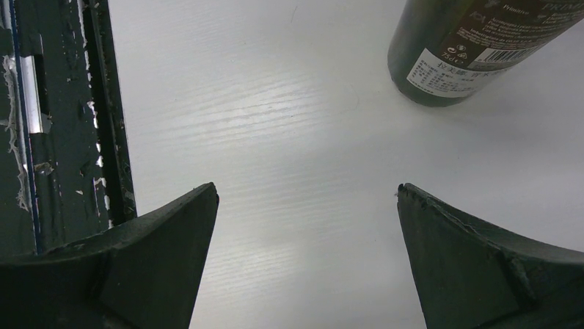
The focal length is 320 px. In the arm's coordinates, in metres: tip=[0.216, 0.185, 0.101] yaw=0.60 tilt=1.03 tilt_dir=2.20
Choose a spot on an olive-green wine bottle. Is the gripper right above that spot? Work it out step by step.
Olive-green wine bottle: pixel (478, 20)
Spot straight below the gripper: (313, 193)
Gap right in the picture ≈ 0.071 m
Gap up in the picture ≈ 0.067 m
Picture right, in the arm's axes = (cos(yaw), sin(yaw)) = (cos(0.60), sin(0.60)) = (0.825, 0.565)
Picture up, in the arm's axes = (-sin(yaw), cos(yaw)) = (-0.565, 0.825)
Move = gap right × picture right + gap up × picture up = 0.071 × (0.825, 0.565) + 0.067 × (-0.565, 0.825) = (0.021, 0.095) m
Goal = tip + move = (0.216, 0.185) + (0.021, 0.095) = (0.237, 0.280) m
Distance to move = √(0.021² + 0.095²) = 0.097 m
Lined up (within 0.02 m)? 0.097 ≥ 0.02, so no
